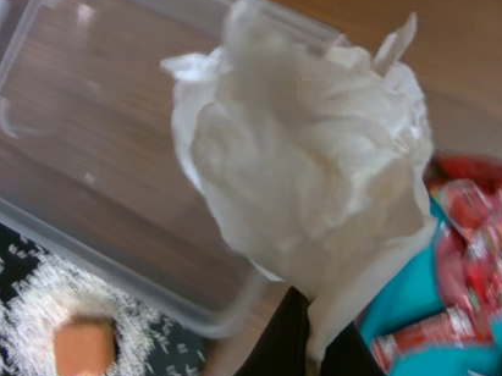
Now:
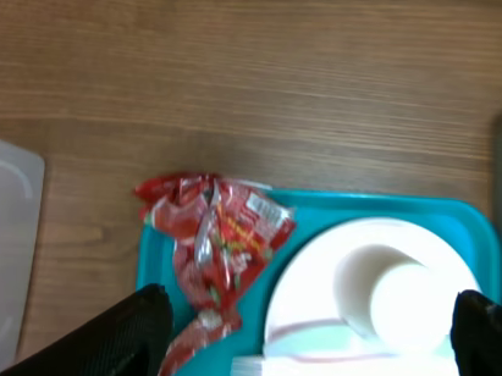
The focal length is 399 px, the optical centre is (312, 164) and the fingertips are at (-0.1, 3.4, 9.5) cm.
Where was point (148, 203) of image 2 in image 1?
[442, 177]
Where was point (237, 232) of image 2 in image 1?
out of view
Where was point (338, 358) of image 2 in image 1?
out of view
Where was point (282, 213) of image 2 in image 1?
out of view
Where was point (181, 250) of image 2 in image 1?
[453, 237]
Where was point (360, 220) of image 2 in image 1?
out of view
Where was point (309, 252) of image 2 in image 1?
out of view
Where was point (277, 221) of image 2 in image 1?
out of view
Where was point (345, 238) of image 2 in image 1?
out of view
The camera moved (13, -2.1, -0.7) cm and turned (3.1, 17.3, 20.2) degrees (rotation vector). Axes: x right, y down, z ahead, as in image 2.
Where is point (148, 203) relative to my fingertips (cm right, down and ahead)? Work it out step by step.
Match in image 1: (442, 177)
Lens distortion: small
Corrected for the turn = (442, 177) rotated by (-3.1, -17.3, -20.2) degrees = (320, 174)
Disparity in x = 320 − 148 = 172 px
Pixels from centre = 320 − 312 = 8 px
Depth = (focal length × move right − pixels from centre × move ahead) / disparity = (399 × 13 − 8 × (-0.7)) / 172 = (5187 − (-5.6)) / 172 = 5192.6 / 172 = 30.2 cm
Right of the camera = (x − centre x) × depth / focal length = (148 − 312) × 30.2 / 399 = -12.4 cm
Down from the camera = (y − centre y) × depth / focal length = (203 − 164) × 30.2 / 399 = 3.0 cm
From the fingertips = (right, down, depth) − fingertips = (-12.4, 3.0, 30.2) − (-0.1, 3.4, 9.5) = (-12.3, -0.4, 20.7) cm
Between the fingers? no
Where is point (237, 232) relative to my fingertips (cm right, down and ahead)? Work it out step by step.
Match in image 1: out of view, so can't triangulate
Estimated depth ≈ 30.6 cm
Right of the camera = (x − centre x) × depth / focal length = (237 − 312) × 30.6 / 399 = -5.8 cm
Down from the camera = (y − centre y) × depth / focal length = (232 − 164) × 30.6 / 399 = 5.2 cm
From the fingertips = (right, down, depth) − fingertips = (-5.8, 5.2, 30.6) − (-0.1, 3.4, 9.5) = (-5.7, 1.8, 21.1) cm
Between the fingers? no
